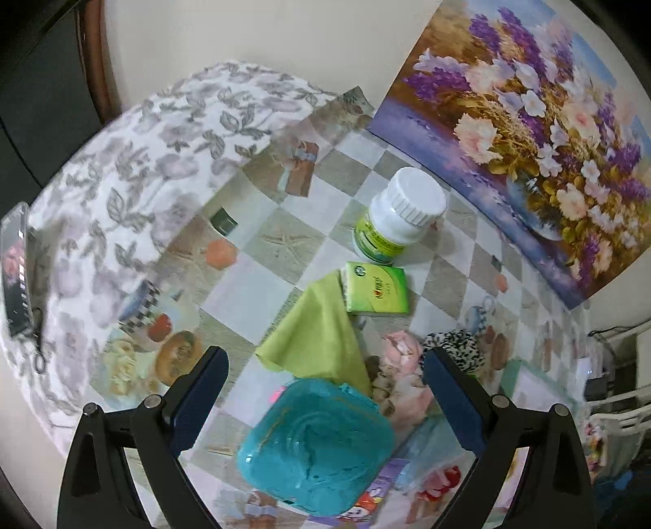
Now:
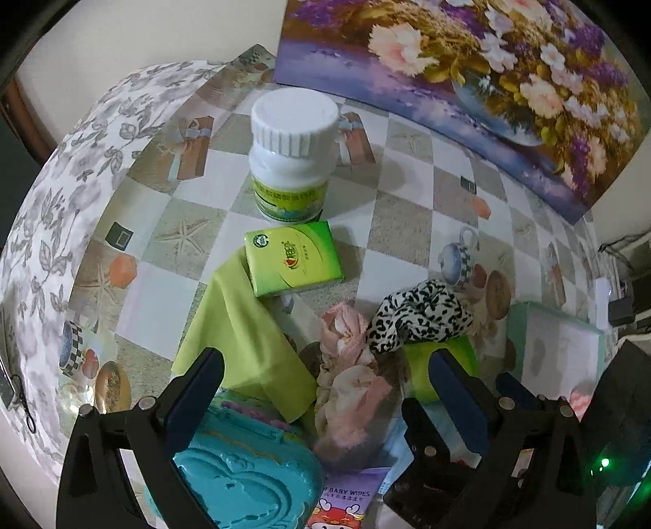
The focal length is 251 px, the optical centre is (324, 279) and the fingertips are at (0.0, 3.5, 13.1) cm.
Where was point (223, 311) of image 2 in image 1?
[316, 315]
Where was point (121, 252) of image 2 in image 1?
[223, 237]
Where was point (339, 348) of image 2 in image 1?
[402, 361]
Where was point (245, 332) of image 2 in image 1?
[335, 336]
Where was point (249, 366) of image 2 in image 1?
[331, 362]
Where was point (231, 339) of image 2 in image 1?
[318, 338]
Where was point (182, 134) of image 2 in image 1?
[292, 151]
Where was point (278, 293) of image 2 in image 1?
[359, 312]
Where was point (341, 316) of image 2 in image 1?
[403, 340]
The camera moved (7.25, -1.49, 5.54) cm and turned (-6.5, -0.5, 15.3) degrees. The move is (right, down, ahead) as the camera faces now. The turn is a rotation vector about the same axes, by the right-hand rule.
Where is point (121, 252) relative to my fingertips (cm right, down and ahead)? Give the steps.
In image 1: (223, 237)
Lens distortion: too large to triangulate
Depth by eye ≈ 16.6 cm
Right of the camera ≈ -17.8 cm
Down from the camera ≈ -2.4 cm
Offset = (right, down, depth) - fingertips = (-17.8, -2.4, 16.6) - (0.0, 3.5, 13.1) = (-17.8, -5.9, 3.5) cm
Would closing now pinch that exact spot? no
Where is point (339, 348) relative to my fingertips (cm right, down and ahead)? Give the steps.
In image 1: (402, 361)
Lens distortion: too large to triangulate
Depth by eye ≈ 14.5 cm
Right of the camera = (x - centre x) × depth / focal length = (339 - 324) × 14.5 / 251 = 0.9 cm
Down from the camera = (y - centre y) × depth / focal length = (348 - 279) × 14.5 / 251 = 4.0 cm
Offset = (right, down, depth) - fingertips = (0.9, 4.0, 14.5) - (0.0, 3.5, 13.1) = (0.9, 0.5, 1.4) cm
Would closing now pinch that exact spot? maybe
